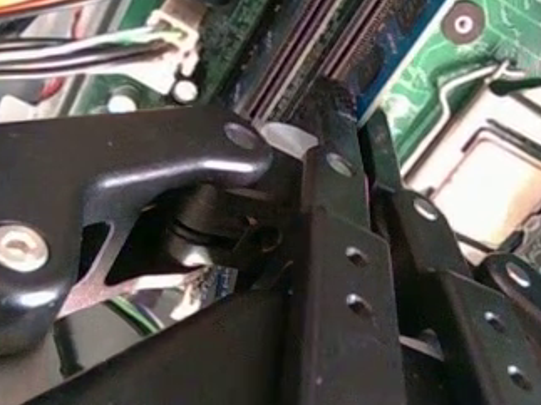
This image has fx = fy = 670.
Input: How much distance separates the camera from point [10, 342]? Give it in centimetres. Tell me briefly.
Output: Point [10, 342] appears at a camera distance of 7.5 centimetres.
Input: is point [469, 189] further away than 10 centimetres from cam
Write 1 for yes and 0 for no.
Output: 1
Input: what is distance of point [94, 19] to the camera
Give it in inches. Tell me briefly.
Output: Point [94, 19] sits 7.2 inches from the camera.
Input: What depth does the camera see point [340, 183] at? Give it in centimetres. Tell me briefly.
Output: Measured from the camera, point [340, 183] is 12.3 centimetres away.
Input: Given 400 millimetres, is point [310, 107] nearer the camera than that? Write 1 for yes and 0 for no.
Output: 1
